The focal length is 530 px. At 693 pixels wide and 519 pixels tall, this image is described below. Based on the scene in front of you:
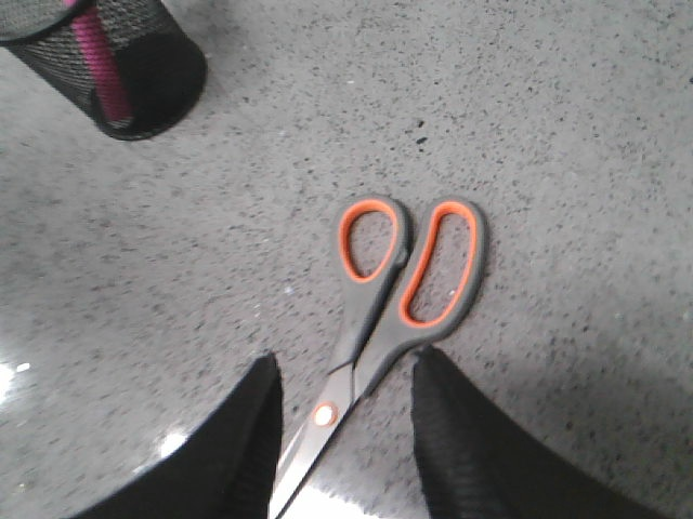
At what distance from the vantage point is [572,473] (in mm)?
69

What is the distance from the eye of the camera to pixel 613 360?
22.9 centimetres

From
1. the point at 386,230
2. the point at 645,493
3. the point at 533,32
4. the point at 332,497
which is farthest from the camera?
the point at 533,32

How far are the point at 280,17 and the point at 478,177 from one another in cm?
17.4

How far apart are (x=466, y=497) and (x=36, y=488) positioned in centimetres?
27.1

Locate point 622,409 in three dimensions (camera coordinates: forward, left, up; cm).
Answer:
(22.2, -11.3, -6.7)

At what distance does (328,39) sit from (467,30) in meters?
0.08

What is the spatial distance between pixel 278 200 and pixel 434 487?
0.21 meters

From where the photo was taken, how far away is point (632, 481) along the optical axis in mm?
213

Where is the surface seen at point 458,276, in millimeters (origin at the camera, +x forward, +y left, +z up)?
(259, -53, -14)

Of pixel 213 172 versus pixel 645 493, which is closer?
pixel 645 493

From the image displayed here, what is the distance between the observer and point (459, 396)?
0.09 meters

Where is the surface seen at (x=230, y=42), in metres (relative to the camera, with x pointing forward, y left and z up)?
(0.348, 0.079, 0.134)

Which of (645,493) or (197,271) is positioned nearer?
(645,493)

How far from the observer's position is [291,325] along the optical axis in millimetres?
269

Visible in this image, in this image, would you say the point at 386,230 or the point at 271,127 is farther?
the point at 271,127

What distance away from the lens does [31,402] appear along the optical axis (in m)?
0.29

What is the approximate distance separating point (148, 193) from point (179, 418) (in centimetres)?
13.4

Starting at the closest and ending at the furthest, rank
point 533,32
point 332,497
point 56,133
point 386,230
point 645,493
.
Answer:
point 645,493
point 332,497
point 386,230
point 533,32
point 56,133

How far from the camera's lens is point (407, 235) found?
264mm

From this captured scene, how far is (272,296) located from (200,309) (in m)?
0.04

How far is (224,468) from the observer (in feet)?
0.24

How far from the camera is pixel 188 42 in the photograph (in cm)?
32.7
